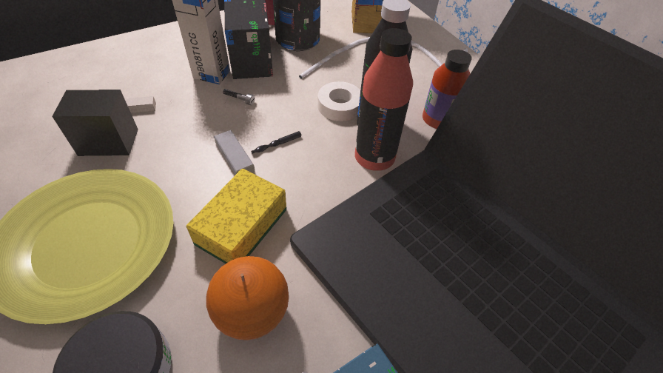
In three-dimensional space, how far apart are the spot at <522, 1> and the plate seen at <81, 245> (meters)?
0.527 m
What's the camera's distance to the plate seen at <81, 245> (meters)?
0.432 m
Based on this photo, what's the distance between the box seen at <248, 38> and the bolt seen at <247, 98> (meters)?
0.082 m
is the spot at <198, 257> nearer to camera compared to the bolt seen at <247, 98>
Yep
